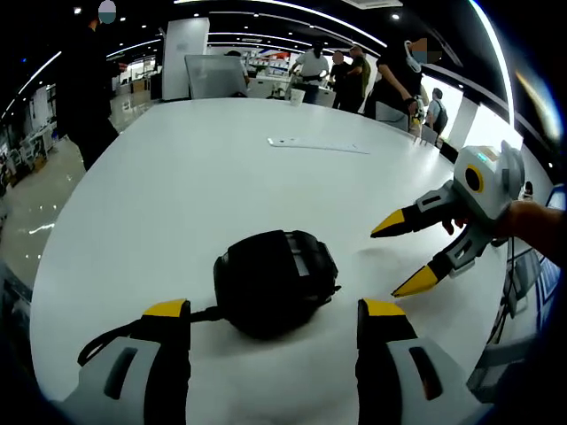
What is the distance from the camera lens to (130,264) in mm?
162

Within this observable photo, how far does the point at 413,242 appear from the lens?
259 millimetres

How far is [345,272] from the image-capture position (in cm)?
20.4

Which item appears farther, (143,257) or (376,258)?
(376,258)

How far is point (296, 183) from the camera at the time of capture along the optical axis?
0.316 m

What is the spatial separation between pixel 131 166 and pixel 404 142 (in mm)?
1228

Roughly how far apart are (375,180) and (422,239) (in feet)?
0.583

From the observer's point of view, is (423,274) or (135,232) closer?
(423,274)

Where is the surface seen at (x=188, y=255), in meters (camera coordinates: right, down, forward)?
(-0.103, 0.044, 0.189)

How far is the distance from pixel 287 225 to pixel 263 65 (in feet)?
18.761

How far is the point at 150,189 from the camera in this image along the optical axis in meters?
0.256

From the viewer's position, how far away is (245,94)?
3.323ft

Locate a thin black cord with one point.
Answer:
(204, 312)

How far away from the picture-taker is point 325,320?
162mm

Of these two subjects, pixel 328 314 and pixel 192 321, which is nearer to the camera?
pixel 192 321

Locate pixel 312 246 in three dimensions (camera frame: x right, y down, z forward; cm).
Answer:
(2.0, 1.9, 11.3)

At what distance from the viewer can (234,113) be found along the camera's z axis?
0.596 metres

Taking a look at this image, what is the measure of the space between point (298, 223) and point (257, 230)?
0.184 ft
